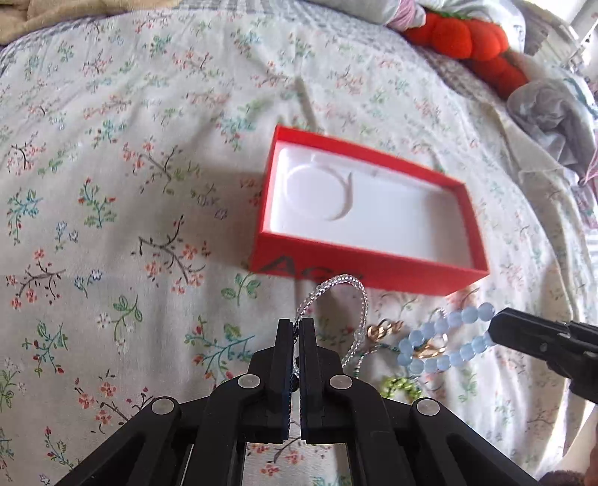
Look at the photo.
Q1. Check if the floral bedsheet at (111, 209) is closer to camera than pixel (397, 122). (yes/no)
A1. yes

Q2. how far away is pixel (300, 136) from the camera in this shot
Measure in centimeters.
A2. approximately 19.2 centimeters

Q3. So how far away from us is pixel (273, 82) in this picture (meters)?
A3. approximately 0.321 meters

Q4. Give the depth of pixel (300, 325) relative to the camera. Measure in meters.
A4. approximately 0.113 meters

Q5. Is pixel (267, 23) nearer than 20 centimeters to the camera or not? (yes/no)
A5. no

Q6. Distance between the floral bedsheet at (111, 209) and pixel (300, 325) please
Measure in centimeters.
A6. approximately 17.2 centimeters

